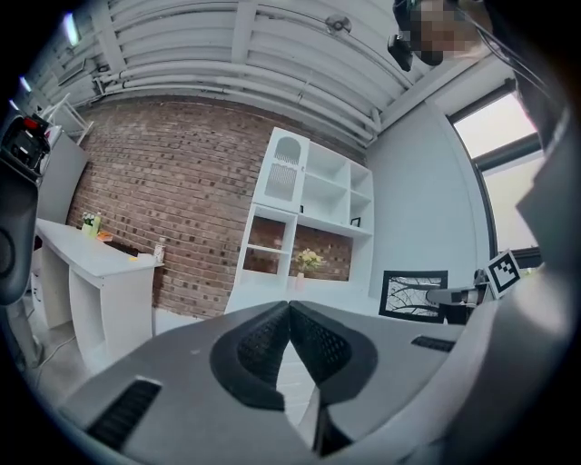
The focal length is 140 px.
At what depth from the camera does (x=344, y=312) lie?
0.078 metres

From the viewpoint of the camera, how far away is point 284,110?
1293 mm

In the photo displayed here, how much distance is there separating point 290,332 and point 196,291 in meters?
1.102

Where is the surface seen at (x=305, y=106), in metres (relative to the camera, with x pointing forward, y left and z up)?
(1.154, -0.167, 1.312)

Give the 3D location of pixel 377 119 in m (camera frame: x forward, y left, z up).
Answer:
(1.240, -1.080, 1.371)

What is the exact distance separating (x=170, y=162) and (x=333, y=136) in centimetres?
185.4

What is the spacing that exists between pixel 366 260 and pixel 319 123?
5.382 feet

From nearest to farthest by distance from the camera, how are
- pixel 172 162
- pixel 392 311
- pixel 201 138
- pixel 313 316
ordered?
pixel 313 316, pixel 392 311, pixel 172 162, pixel 201 138

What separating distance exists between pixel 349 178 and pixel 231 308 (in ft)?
3.910

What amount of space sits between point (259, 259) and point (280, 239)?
0.767 feet

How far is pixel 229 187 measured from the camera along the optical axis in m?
1.046

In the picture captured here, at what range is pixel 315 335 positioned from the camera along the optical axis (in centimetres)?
7.2

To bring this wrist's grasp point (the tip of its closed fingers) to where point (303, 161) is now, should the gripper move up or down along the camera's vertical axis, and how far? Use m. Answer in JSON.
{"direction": "up", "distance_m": 0.551}

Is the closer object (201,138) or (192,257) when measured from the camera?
(192,257)

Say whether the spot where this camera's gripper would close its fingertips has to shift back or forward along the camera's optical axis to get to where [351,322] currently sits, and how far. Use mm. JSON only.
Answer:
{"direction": "back", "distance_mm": 45}

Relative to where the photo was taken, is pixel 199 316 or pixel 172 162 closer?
pixel 199 316

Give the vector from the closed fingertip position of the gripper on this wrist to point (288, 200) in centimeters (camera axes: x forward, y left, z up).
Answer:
(73.5, 1.8, 24.2)

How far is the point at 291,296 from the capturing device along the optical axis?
0.738 m

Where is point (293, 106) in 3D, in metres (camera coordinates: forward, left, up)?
(1.209, -0.044, 1.369)

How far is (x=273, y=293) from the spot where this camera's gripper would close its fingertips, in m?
0.687

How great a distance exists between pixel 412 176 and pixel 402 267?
0.903 metres

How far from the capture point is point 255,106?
1.241 m

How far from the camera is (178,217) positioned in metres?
0.885

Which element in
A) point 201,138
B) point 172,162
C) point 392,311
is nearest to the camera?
point 392,311

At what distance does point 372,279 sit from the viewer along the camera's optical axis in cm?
128.9

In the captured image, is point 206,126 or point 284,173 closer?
point 284,173

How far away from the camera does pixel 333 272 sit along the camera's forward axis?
4.082 ft
